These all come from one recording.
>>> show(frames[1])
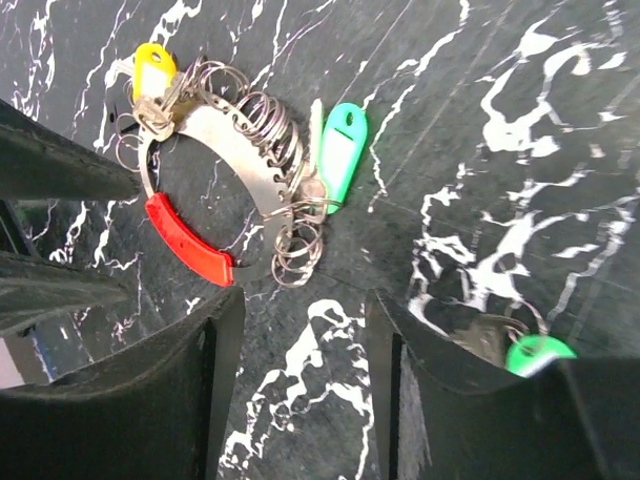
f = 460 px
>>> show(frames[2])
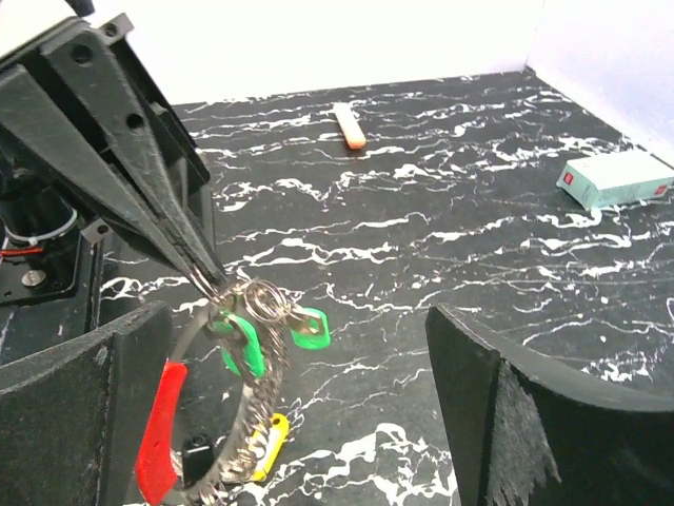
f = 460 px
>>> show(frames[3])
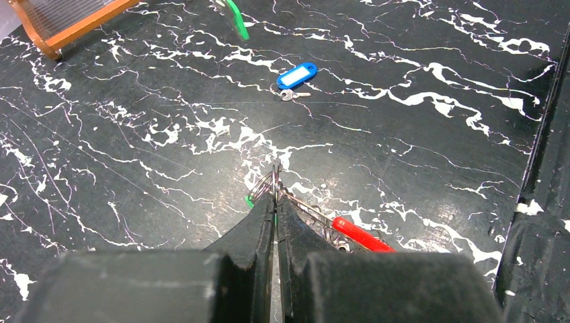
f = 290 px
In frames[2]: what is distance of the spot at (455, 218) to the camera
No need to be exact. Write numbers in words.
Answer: Fifty-one centimetres.
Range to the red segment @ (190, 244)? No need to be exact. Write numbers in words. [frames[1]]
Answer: Twenty-five centimetres.
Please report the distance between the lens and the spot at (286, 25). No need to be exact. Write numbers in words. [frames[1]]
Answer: Twenty-one centimetres.
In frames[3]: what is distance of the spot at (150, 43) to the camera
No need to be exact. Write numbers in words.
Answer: Thirty-nine centimetres.
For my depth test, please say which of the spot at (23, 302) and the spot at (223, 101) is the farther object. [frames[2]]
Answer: The spot at (223, 101).
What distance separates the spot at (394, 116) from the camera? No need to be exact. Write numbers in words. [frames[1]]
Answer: Eighteen centimetres.
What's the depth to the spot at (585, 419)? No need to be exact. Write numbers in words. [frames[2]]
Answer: Six centimetres.
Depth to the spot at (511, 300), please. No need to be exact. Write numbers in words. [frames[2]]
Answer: Forty-two centimetres.
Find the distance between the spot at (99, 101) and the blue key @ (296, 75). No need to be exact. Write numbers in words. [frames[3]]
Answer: Twenty-four centimetres.
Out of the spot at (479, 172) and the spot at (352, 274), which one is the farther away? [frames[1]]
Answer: The spot at (352, 274).
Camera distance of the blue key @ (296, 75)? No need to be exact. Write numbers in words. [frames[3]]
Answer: Thirty-two centimetres.
